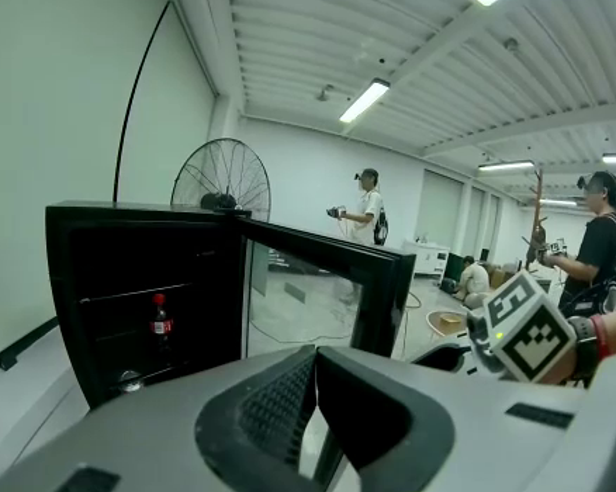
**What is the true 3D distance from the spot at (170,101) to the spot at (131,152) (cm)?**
70.3 cm.

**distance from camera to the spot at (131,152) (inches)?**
43.9 in.

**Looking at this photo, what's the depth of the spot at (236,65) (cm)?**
215.0 cm.

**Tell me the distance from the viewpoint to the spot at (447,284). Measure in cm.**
354.3 cm.

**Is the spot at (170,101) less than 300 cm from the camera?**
Yes.

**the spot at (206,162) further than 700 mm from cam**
Yes.

